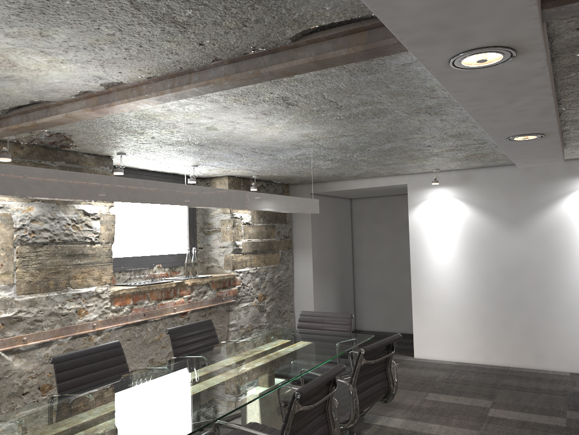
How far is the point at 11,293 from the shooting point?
3333mm

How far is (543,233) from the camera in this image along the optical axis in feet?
17.1

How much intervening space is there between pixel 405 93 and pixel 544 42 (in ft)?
3.33

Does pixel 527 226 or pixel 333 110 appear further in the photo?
pixel 527 226

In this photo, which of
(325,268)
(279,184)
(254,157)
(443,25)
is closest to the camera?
(443,25)

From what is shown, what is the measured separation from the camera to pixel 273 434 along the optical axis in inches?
100

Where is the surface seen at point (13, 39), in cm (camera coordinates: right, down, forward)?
(-94, -60, 171)

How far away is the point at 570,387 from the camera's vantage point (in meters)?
4.58

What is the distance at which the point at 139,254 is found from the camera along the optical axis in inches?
191

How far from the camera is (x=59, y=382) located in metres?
2.71

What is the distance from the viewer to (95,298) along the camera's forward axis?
3.90 meters

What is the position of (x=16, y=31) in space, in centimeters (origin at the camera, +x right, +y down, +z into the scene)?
(-89, -61, 164)

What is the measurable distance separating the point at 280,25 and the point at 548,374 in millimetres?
4788

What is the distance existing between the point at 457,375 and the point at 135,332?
3.17 meters

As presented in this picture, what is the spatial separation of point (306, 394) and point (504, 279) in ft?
13.2

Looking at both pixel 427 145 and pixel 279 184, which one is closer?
pixel 427 145

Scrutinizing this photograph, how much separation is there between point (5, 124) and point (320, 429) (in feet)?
7.51

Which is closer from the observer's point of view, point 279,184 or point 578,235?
point 578,235

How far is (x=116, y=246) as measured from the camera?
4606mm

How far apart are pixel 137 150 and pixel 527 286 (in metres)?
4.12

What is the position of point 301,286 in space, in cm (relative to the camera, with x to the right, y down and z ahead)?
(15, 90, 660)

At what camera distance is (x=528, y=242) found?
527 centimetres

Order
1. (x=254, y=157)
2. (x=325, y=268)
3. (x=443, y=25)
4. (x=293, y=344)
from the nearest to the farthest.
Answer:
(x=443, y=25)
(x=293, y=344)
(x=254, y=157)
(x=325, y=268)
